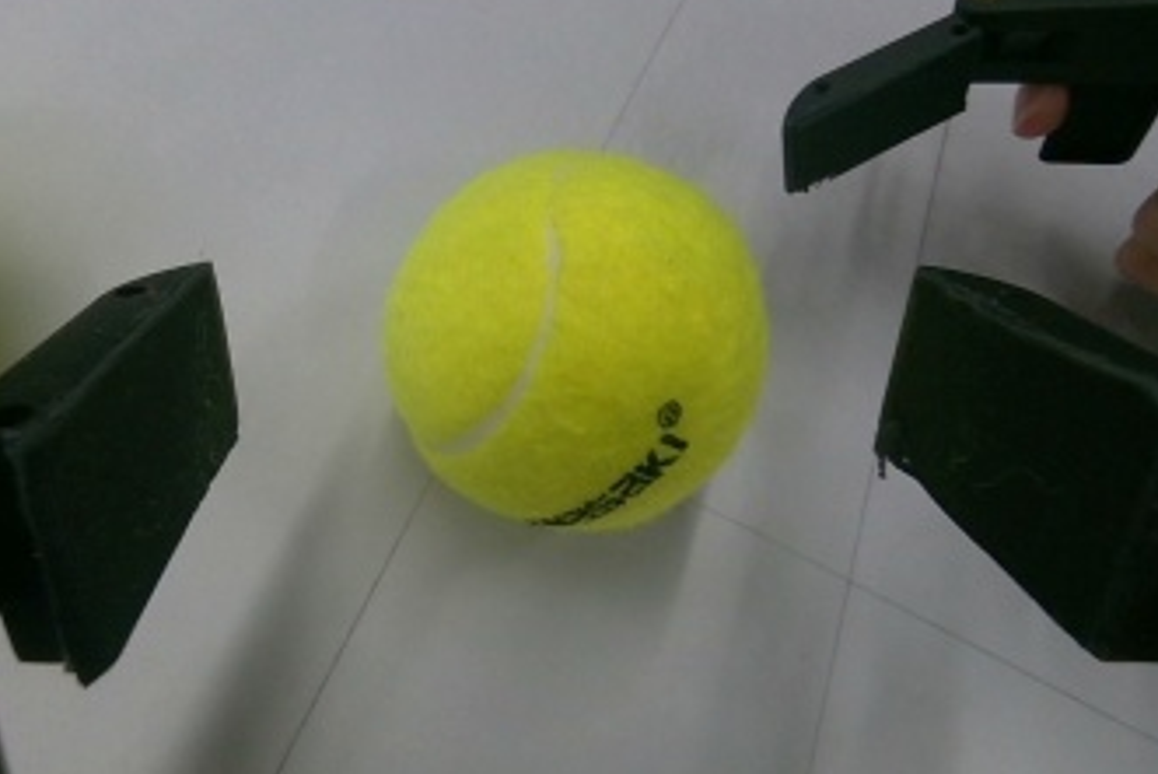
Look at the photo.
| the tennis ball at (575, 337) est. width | 6.0 centimeters |
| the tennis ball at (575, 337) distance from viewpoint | 10.7 centimeters |
